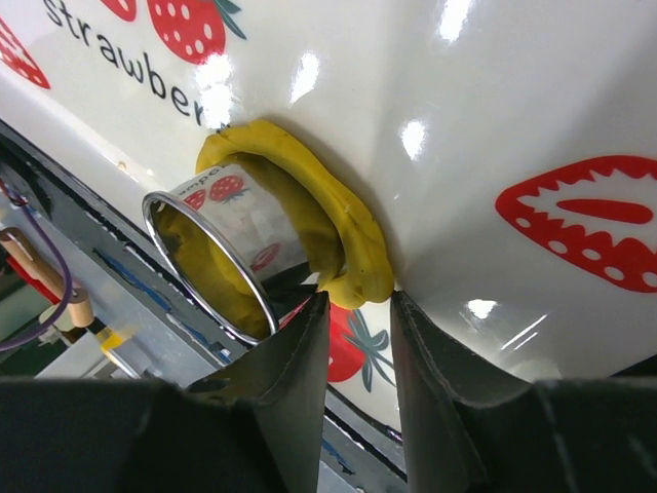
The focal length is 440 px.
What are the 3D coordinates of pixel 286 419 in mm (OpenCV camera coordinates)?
(-6, 25, 65)

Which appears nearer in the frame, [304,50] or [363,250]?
[304,50]

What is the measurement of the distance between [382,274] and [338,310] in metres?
0.054

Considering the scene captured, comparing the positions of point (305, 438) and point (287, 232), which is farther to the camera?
point (287, 232)

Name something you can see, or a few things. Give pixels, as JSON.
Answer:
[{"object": "steel ring cutter", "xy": [209, 262]}]

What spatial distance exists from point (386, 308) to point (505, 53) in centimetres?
10.0

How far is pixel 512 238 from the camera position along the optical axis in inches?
3.89

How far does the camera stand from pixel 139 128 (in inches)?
7.62

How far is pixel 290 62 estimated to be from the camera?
0.362 ft

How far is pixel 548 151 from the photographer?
80 mm

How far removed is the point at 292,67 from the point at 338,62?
16mm

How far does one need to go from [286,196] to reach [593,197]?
8.1 cm

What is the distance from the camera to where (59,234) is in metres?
0.517

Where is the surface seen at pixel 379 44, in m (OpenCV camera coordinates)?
(0.011, -0.041, 0.090)

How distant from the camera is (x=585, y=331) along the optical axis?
0.333ft

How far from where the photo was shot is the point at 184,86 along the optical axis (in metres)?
0.149

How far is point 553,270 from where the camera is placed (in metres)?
0.097

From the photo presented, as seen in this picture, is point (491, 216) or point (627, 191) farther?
point (491, 216)
